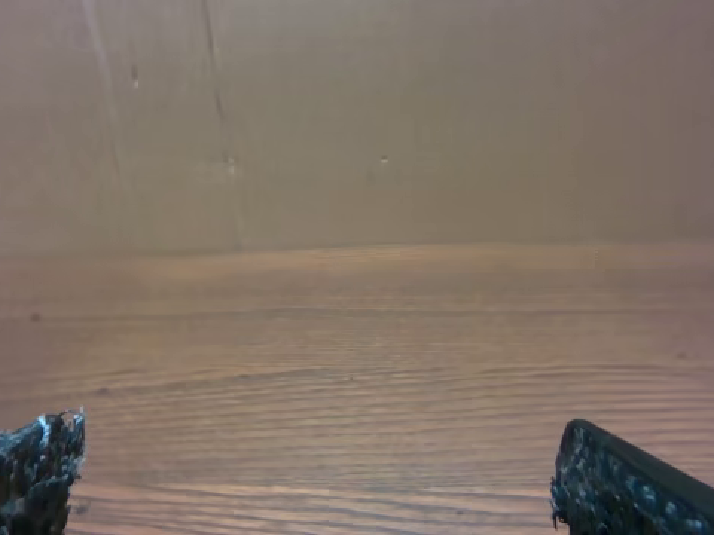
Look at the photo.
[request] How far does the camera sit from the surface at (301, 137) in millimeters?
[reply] Around 582 millimeters.
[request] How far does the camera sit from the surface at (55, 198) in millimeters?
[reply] Around 620 millimeters.
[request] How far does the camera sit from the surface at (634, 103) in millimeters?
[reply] Around 559 millimeters.
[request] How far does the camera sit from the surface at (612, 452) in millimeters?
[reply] Around 81 millimeters.
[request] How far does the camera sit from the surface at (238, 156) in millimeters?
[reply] Around 593 millimeters.
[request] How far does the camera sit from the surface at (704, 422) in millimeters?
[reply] Around 341 millimeters.
